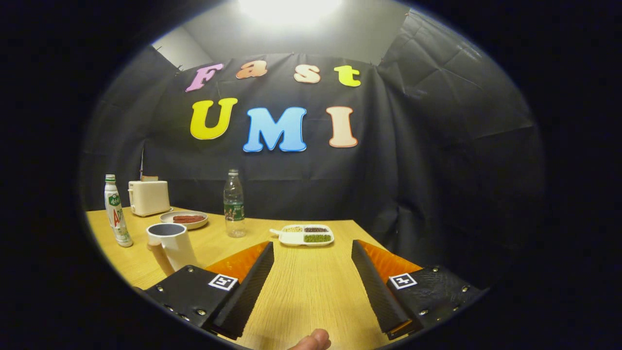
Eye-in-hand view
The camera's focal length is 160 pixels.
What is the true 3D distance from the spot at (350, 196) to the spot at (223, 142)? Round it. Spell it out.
Thirty-one inches.
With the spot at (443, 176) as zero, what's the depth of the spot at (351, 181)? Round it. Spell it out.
Ten inches.
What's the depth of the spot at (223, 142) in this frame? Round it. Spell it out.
Thirty inches.
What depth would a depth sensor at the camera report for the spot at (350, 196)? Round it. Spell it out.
Thirty-two inches.
